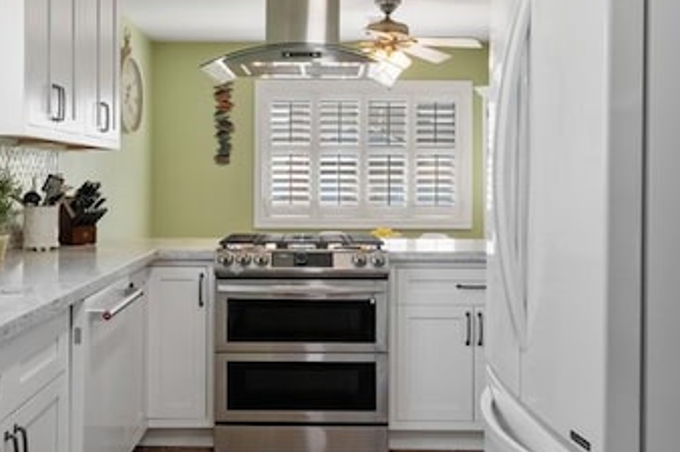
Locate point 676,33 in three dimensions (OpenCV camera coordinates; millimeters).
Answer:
(595, -344, 1304)

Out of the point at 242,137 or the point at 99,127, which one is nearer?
the point at 99,127

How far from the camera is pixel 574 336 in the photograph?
56.0 inches

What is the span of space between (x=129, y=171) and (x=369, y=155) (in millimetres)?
2150

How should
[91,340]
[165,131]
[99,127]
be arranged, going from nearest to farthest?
[91,340] → [99,127] → [165,131]

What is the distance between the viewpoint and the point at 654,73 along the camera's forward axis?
1307 millimetres

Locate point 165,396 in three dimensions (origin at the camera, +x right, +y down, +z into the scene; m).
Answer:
(-0.80, 0.78, 3.33)

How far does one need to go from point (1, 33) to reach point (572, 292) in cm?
195

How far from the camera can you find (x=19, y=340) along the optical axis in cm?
171

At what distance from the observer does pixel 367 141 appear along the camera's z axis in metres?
6.51

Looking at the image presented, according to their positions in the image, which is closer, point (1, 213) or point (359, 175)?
point (1, 213)

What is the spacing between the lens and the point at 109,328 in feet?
8.14

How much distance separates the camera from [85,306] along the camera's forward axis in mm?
2192

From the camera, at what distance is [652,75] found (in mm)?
1308

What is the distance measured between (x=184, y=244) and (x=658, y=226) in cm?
262

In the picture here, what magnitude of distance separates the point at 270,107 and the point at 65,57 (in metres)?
3.72

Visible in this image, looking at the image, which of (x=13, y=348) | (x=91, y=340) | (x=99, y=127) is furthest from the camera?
(x=99, y=127)

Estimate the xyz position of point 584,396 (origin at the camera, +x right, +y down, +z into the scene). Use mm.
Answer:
(450, 314, 1400)

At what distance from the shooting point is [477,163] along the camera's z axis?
21.6 feet

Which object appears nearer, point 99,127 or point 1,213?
point 1,213

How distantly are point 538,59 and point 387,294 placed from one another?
1852mm

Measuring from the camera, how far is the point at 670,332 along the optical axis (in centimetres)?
133

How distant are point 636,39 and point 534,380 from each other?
741 mm
